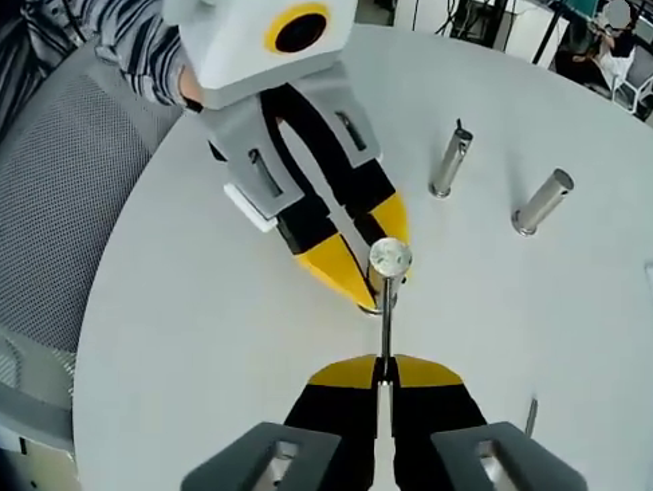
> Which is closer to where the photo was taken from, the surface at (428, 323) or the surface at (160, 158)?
the surface at (428, 323)
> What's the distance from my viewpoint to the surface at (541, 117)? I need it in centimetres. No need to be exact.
28 cm
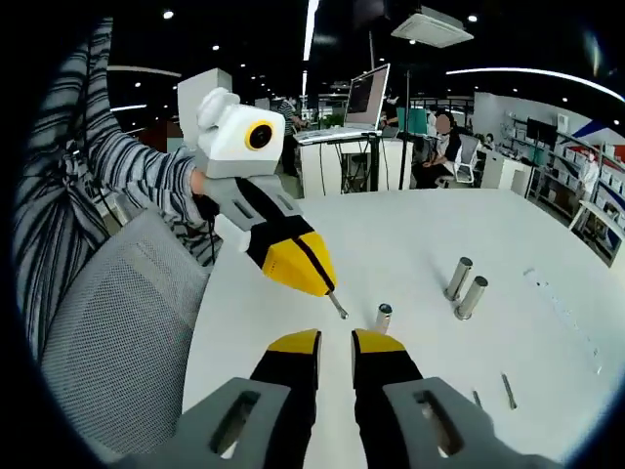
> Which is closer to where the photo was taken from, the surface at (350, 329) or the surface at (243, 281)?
the surface at (350, 329)
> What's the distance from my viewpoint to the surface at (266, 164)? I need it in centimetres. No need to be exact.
18 cm
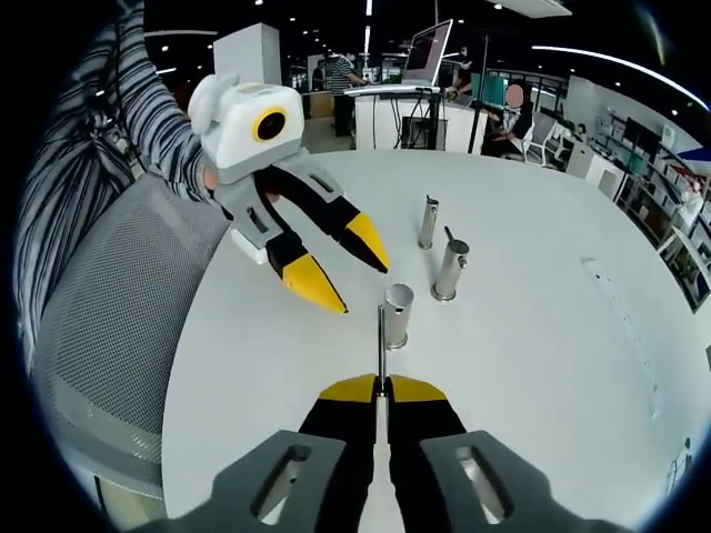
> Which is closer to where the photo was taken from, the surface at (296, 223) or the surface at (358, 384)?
the surface at (358, 384)
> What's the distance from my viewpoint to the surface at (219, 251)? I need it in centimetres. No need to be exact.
28 cm
